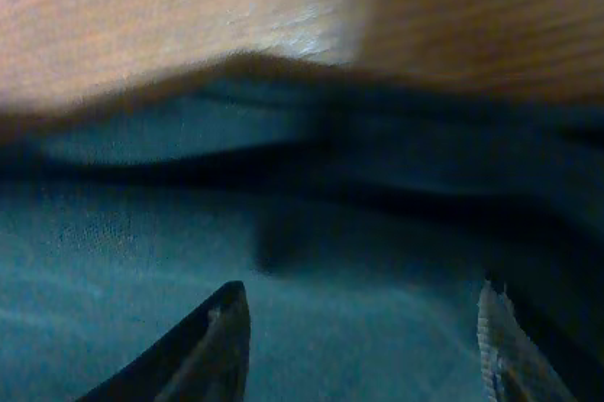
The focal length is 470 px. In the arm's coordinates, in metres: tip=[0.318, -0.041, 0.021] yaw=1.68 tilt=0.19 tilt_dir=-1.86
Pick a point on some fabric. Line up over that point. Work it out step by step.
Fabric: pixel (344, 195)
Going straight down, the gripper lands at: (381, 237)
Offset right in the image ≈ -0.011 m
Offset up in the image ≈ 0.010 m
Image right, in the arm's axes = (cos(yaw), sin(yaw)) = (cos(1.68), sin(1.68)) = (-0.109, 0.994)
Image up, in the arm's axes = (-sin(yaw), cos(yaw)) = (-0.994, -0.109)
Move = offset right × image right + offset up × image up = -0.011 × (-0.109, 0.994) + 0.010 × (-0.994, -0.109) = (-0.009, -0.012) m
Target = tip + move = (0.318, -0.041) + (-0.009, -0.012) = (0.309, -0.053) m
Distance to move = √((-0.009)² + (-0.012)²) = 0.015 m
Already lined up (within 0.02 m)? 0.015 < 0.02, so yes
